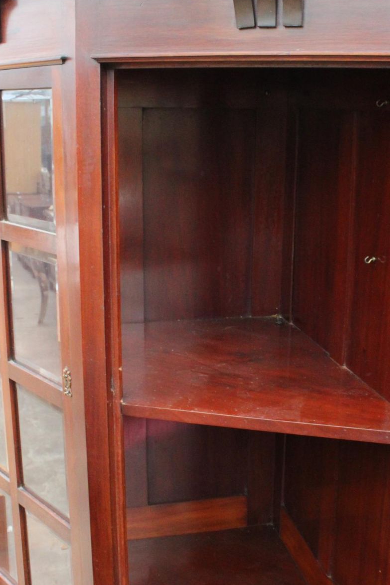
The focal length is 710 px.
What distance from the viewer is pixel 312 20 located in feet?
3.37

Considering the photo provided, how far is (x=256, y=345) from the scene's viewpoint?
1.63 metres

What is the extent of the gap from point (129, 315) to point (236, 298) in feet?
0.90

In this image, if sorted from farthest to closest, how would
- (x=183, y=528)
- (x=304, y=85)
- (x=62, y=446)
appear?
(x=183, y=528) → (x=304, y=85) → (x=62, y=446)

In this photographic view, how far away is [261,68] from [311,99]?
0.16 meters

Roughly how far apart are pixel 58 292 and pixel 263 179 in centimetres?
70

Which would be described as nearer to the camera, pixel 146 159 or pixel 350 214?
pixel 350 214

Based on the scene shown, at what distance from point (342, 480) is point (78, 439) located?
23.9 inches

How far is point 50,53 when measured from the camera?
1.17 m

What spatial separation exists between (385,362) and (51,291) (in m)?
0.62

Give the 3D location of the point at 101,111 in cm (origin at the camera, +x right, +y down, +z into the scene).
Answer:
(-15, -29, 115)

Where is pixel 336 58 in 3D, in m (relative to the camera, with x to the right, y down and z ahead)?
(0.20, -0.34, 1.04)

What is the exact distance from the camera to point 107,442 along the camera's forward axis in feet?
4.17

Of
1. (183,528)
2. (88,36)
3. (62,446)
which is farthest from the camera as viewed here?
(183,528)

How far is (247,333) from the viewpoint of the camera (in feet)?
5.63

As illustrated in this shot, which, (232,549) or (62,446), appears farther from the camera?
(232,549)

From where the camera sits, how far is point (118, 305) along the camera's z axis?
1.24 metres

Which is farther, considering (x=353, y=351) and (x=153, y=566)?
(x=153, y=566)

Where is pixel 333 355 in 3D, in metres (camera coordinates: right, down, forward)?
(0.30, 0.13, 1.53)

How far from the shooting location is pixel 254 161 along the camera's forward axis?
1.76m

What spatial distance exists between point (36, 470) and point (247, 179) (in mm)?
848

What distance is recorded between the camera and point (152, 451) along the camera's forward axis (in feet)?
6.28

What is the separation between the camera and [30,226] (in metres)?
1.32
